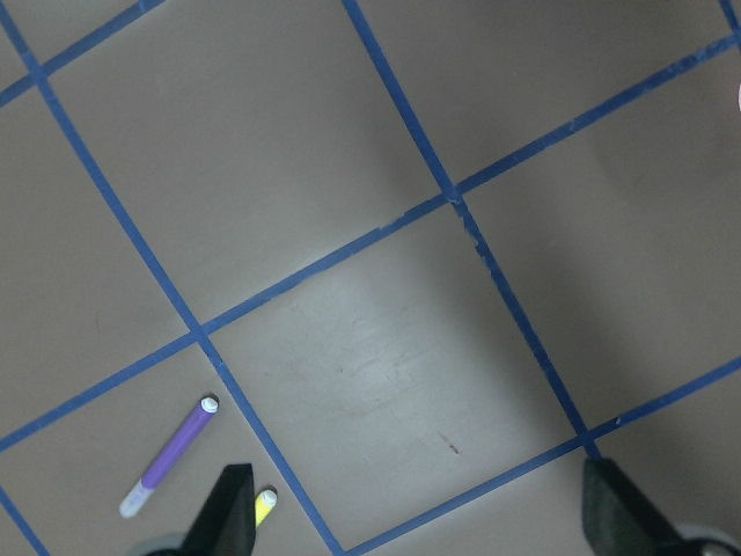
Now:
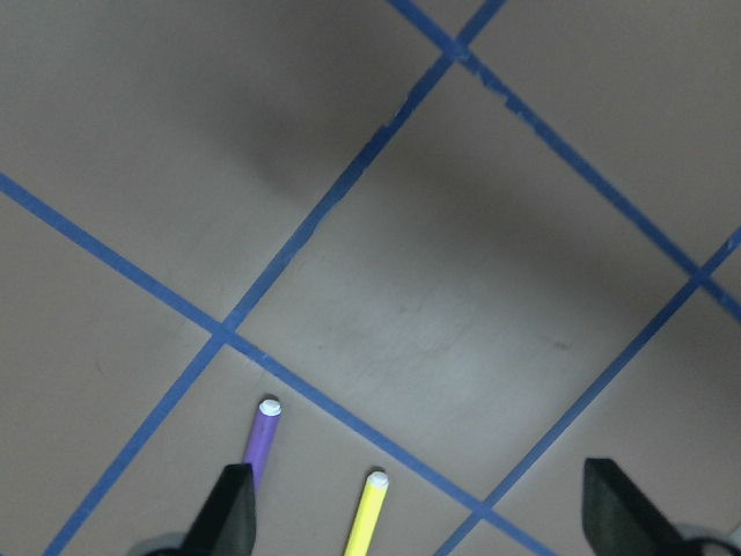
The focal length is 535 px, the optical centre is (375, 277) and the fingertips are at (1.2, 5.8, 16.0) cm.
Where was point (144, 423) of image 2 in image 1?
[110, 377]
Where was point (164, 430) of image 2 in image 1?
[124, 388]
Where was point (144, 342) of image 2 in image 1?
[138, 316]
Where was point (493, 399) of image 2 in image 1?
[382, 471]
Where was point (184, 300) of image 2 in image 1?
[180, 297]
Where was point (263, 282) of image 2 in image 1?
[243, 307]
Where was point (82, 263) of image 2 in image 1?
[120, 242]
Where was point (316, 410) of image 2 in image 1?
[243, 421]
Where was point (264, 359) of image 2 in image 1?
[220, 366]
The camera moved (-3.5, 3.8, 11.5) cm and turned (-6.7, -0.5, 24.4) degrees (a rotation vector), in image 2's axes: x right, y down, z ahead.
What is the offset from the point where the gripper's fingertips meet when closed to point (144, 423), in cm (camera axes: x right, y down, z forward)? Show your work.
Match in image 1: (110, 377)
Lens distortion: too large to triangulate
Depth ~ 34.4 cm
Right of the camera = (x - centre x) * depth / focal length = (144 - 375) * 34.4 / 535 = -14.9 cm
Down from the camera = (y - centre y) * depth / focal length = (423 - 277) * 34.4 / 535 = 9.4 cm
Offset = (right, down, depth) - fingertips = (-14.9, 9.4, 34.4) - (1.2, 5.8, 16.0) = (-16.1, 3.6, 18.4) cm
Would closing now pinch that exact spot? no
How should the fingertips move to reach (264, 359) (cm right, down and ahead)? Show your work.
Match in image 1: (220, 366)
Lens distortion: small
With the camera's turn undone = (220, 366) rotated by (6.7, 0.5, -24.4) degrees = (264, 358)
Shift in y = 358 - 359 = -1 px, too small to triangulate
Depth ~ 34.1 cm
Right of the camera = (x - centre x) * depth / focal length = (264 - 375) * 34.1 / 535 = -7.1 cm
Down from the camera = (y - centre y) * depth / focal length = (359 - 277) * 34.1 / 535 = 5.2 cm
Offset = (right, down, depth) - fingertips = (-7.1, 5.2, 34.1) - (1.2, 5.8, 16.0) = (-8.3, -0.6, 18.1) cm
Would closing now pinch that exact spot? no
